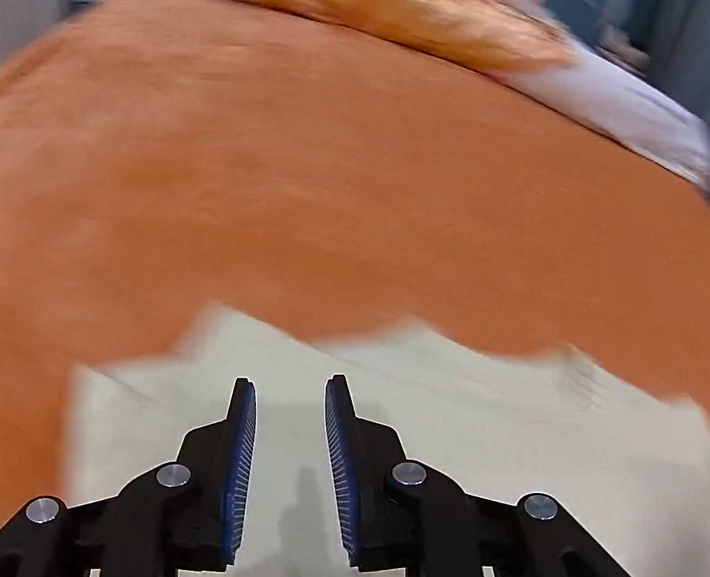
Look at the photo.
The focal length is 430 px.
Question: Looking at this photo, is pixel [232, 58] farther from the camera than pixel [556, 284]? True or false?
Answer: true

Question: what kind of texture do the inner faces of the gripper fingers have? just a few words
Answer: fine ridges

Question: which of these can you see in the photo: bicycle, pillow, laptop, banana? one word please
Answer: pillow

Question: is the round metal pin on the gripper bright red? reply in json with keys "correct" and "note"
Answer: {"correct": false, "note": "the round pins on the gripper are silver, not red"}

